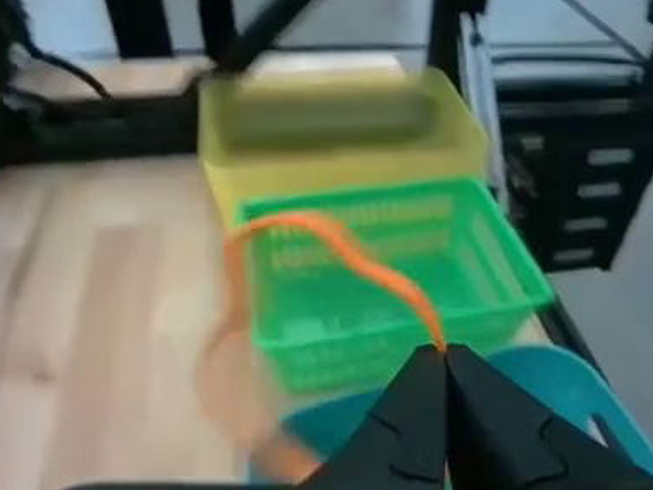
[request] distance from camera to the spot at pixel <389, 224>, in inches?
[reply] About 14 inches
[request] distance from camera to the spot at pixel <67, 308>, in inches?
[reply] About 14 inches
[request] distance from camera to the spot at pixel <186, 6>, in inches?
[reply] About 31 inches
